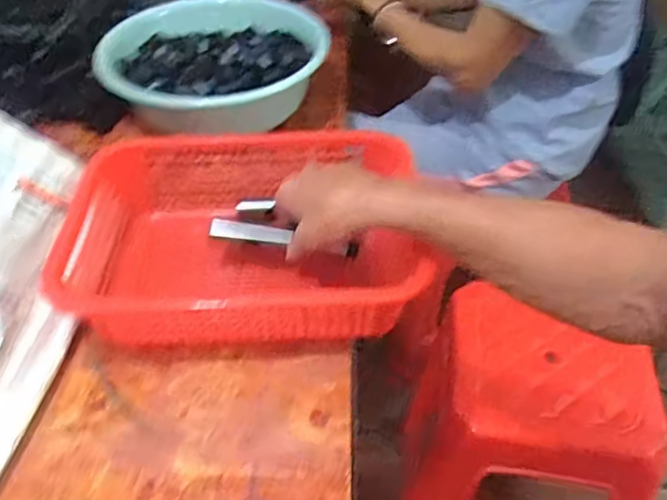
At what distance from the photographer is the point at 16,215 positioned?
0.589m

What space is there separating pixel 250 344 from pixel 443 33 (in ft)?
1.915

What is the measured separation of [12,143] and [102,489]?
35.0 centimetres

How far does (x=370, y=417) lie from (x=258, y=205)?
0.364 m

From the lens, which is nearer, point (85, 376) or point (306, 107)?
point (85, 376)

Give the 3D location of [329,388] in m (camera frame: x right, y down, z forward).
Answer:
(-0.004, 0.121, 0.546)

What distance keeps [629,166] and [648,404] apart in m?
1.060

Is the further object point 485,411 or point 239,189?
point 485,411

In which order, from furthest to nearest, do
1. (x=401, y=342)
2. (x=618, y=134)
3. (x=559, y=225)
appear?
(x=618, y=134)
(x=401, y=342)
(x=559, y=225)

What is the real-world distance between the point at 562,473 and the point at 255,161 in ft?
1.757

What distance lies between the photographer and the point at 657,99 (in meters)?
1.603

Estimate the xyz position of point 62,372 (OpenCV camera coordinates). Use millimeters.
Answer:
(-246, 111, 567)

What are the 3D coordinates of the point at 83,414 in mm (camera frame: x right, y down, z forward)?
(-216, 143, 541)

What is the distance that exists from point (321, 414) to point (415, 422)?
37.6 cm

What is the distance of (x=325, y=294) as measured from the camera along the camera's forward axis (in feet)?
1.728

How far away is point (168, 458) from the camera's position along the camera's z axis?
50.9cm

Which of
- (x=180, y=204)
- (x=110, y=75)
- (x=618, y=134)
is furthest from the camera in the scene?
(x=618, y=134)

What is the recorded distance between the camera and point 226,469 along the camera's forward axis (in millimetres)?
500

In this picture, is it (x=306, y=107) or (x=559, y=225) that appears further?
(x=306, y=107)

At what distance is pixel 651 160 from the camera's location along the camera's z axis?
1626mm

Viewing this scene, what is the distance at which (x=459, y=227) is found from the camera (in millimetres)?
500

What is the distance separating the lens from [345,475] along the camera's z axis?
1.627 feet

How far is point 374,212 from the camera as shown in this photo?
523mm
